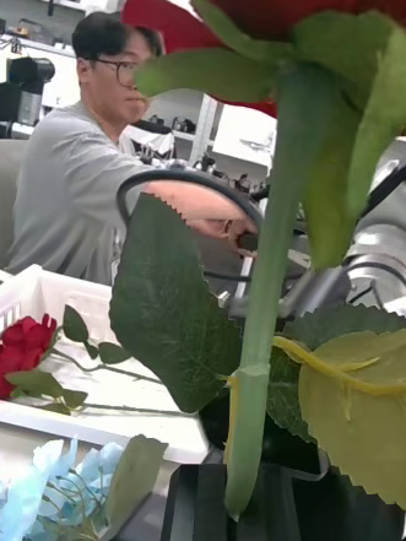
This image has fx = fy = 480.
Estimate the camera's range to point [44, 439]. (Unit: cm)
Looks like 62.3 centimeters.
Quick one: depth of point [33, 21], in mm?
4809 millimeters from the camera.
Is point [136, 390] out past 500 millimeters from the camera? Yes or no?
Yes.
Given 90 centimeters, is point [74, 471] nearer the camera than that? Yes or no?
Yes.
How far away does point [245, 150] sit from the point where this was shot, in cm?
Approximately 288.4 centimeters.
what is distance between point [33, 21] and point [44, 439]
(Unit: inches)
It comes to 205.8 inches.
